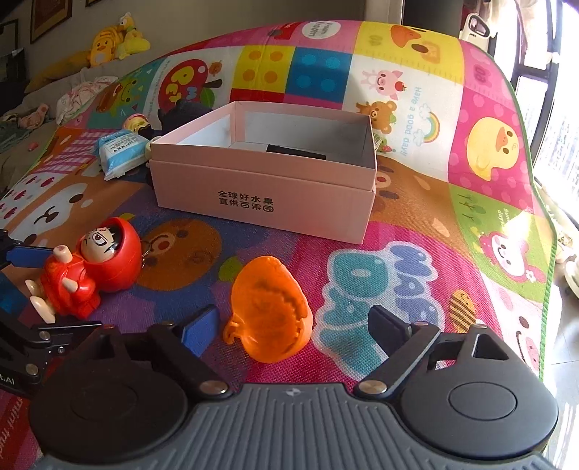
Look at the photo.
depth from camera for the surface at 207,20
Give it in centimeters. about 94.8 centimeters
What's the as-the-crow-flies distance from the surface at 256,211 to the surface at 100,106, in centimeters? about 59.0 centimeters
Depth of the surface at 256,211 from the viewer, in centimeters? about 22.3 centimeters
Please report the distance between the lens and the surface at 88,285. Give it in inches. about 5.2 inches
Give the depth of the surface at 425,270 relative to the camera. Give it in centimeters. about 20.2 centimeters
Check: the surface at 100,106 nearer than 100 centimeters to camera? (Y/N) Y
